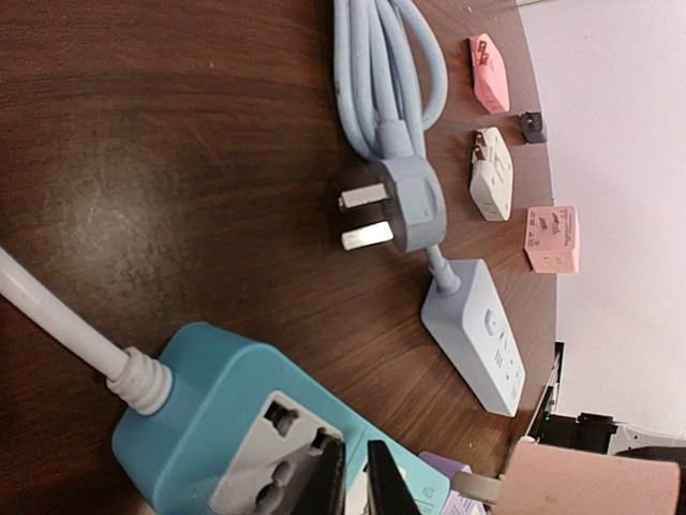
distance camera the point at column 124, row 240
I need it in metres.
0.080 metres
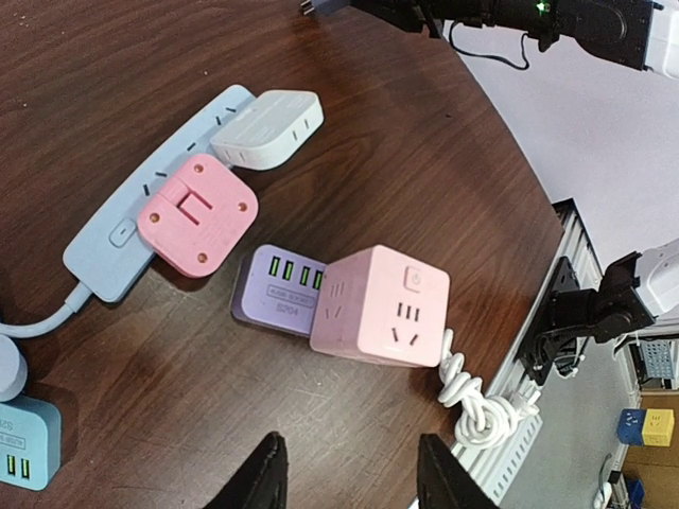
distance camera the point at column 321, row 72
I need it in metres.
0.306 metres
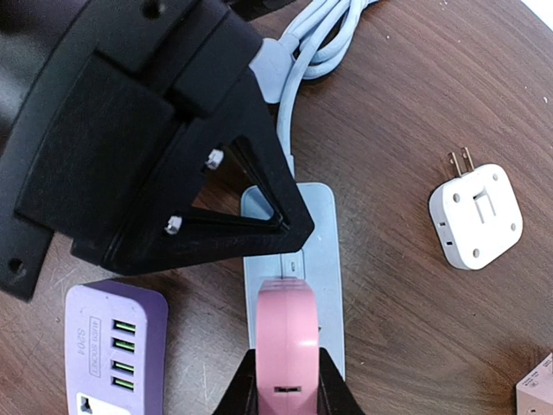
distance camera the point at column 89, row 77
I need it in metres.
0.035 metres
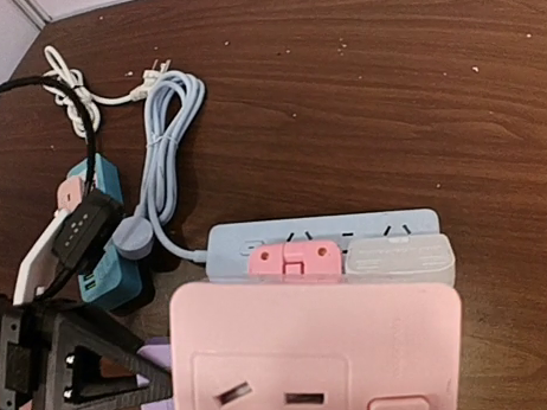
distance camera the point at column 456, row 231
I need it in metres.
0.282 metres
